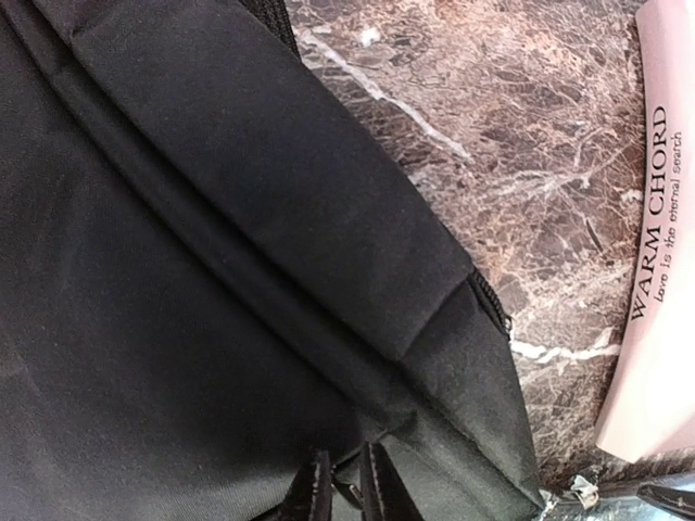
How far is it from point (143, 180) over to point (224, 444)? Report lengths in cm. I get 7.2 centimetres.
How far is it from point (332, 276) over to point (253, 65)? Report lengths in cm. I get 5.4 centimetres.
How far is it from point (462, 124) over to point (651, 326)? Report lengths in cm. I get 11.6 centimetres.
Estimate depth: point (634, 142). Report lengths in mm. Close to 130 millimetres.
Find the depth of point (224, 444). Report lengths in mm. I'd estimate 91 millimetres.
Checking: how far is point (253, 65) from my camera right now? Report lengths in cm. I'd estimate 8.0 centimetres.
